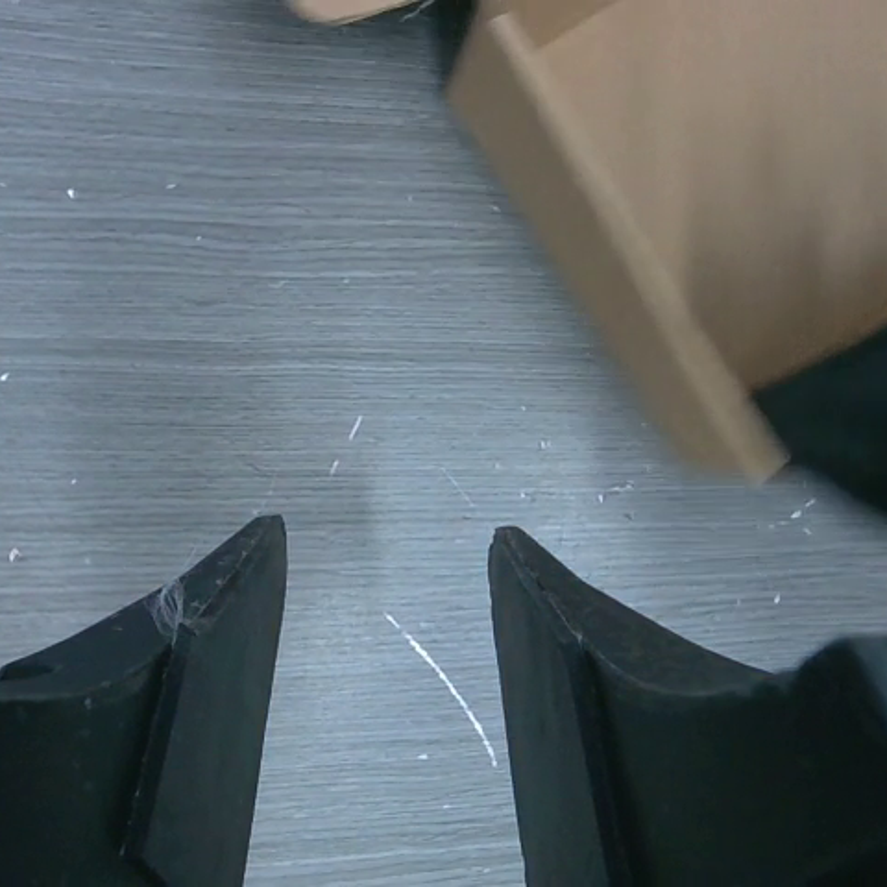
1. I need to center on the cardboard at [745, 176]. Shift left or right? Use a full sentence.
To reach the cardboard at [745, 176], the hand has to go right.
2. Is the cardboard at [745, 176] beyond where the jaws end up after a 13 inches advance along their pointing direction?
no
